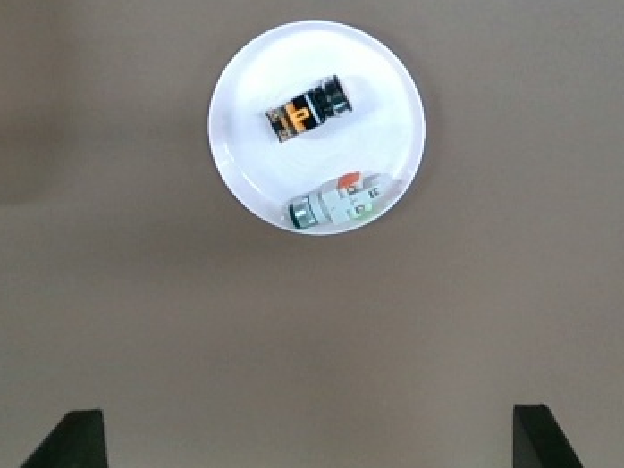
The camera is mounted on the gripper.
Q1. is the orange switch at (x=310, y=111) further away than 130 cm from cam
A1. No

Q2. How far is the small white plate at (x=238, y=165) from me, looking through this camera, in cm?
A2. 60.6 cm

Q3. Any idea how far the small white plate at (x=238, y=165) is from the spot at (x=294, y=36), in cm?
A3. 12.1 cm

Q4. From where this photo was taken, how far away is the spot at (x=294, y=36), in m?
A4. 0.564 m

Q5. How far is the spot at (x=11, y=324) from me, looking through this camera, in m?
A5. 0.699 m

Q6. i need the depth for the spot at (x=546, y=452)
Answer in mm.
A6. 128 mm

